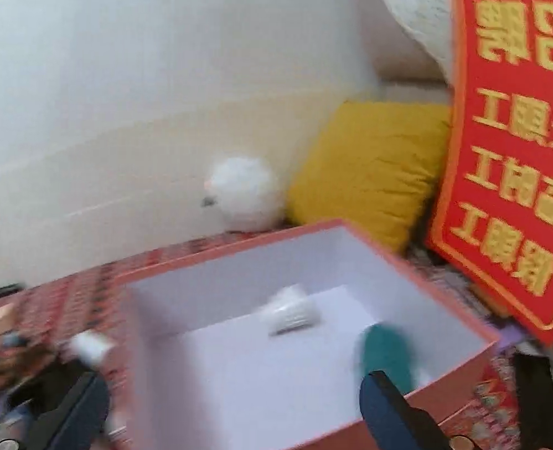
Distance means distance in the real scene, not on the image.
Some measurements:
How much is the distance from the spot at 202,4 to the spot at 200,157? Don't use digits.
=> thirty-four centimetres
What is the depth value of the spot at 266,79? Don't use digits.
=> eighty-five centimetres
Distance, the spot at 206,9 to the spot at 7,84? Don't use digits.
=> forty-four centimetres
Along the viewing direction, how far away is the spot at 206,9? Don't use digits.
=> seventy-six centimetres
How far does the camera sit from the spot at 7,84? Don't use digits.
=> sixty-seven centimetres
Is the spot at 153,197 more distant from the camera than 200 centimetres?
=> no
